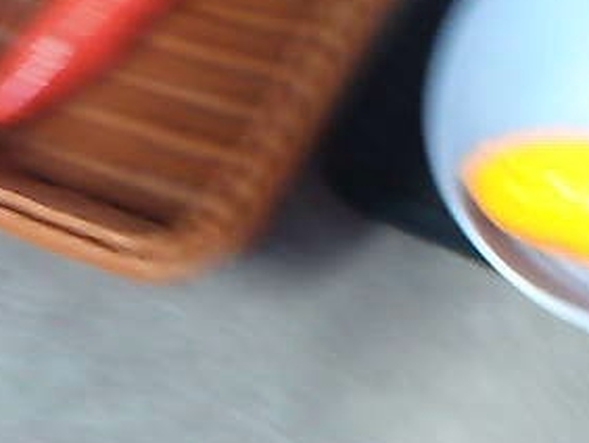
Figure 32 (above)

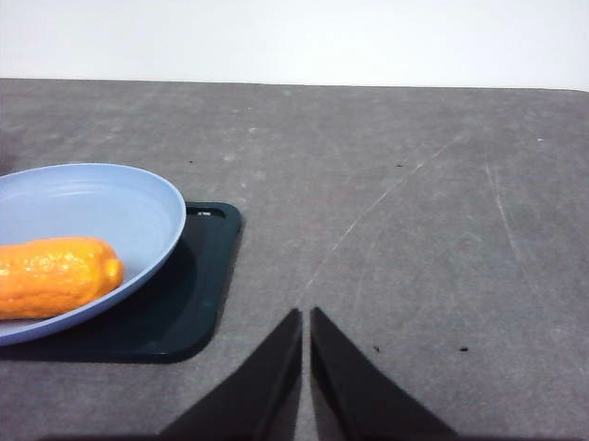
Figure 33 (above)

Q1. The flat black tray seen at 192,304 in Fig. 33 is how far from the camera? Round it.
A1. 28 cm

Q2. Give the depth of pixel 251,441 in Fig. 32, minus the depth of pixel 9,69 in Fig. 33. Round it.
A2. -34 cm

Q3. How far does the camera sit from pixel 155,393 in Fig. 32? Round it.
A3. 37 cm

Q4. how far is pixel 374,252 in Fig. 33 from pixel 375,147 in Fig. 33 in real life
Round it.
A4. 20 cm

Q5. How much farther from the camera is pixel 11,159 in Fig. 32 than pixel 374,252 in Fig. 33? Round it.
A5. 11 cm

